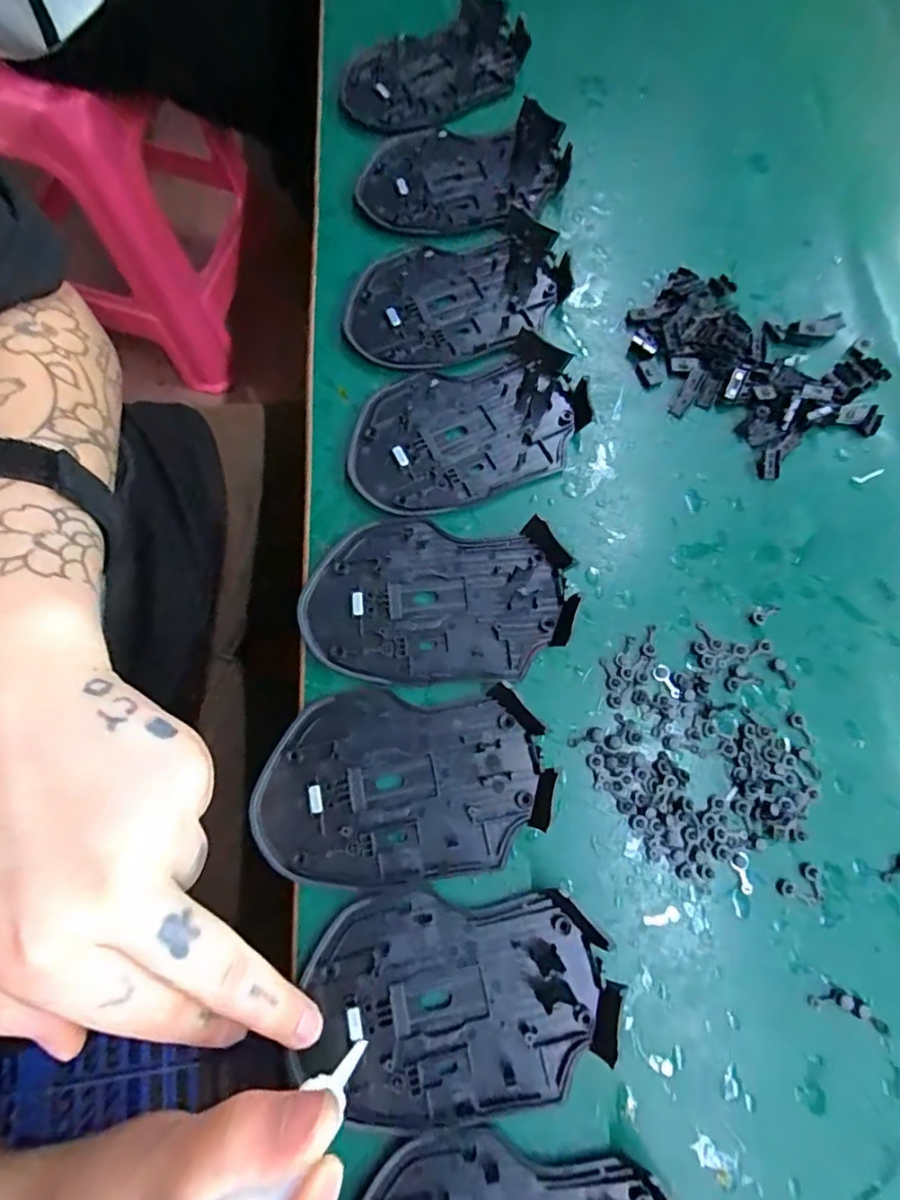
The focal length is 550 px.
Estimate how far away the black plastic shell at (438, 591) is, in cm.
23.9
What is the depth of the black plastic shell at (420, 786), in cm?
21.7
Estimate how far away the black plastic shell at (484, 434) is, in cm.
26.3
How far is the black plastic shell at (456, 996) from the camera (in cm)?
19.8
